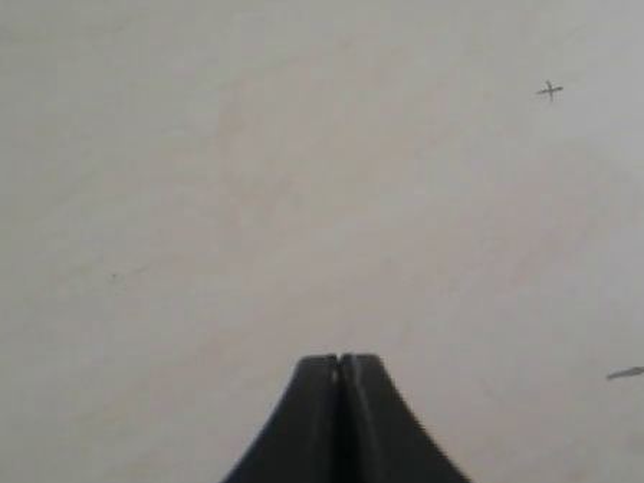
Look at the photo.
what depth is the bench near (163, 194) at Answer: The camera is 9.5 inches from the bench near (163, 194).
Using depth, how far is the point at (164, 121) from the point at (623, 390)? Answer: Estimated: 7.1 inches.
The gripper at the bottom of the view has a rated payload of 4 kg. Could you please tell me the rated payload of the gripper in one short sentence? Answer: The gripper's rated payload is 4 kg.
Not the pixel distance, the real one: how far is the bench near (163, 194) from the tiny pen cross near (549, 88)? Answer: Somewhere around 6.0 inches.
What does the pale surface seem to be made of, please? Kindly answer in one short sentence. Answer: The pale surface seems to be made of wood.
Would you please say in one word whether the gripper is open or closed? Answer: Closed
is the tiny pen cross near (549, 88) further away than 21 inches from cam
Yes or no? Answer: No
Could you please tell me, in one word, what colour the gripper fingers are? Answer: Black
